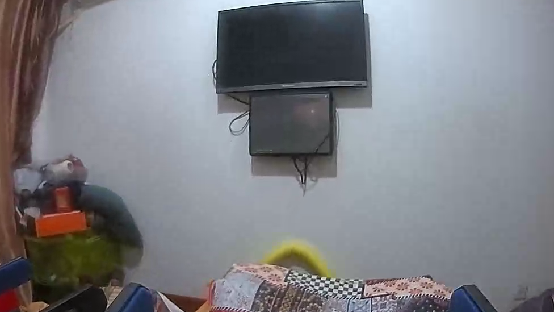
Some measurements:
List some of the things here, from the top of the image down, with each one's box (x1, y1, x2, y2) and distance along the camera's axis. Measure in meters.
1. small black monitor: [249, 91, 335, 157], 1.581 m
2. orange box: [35, 210, 87, 238], 1.425 m

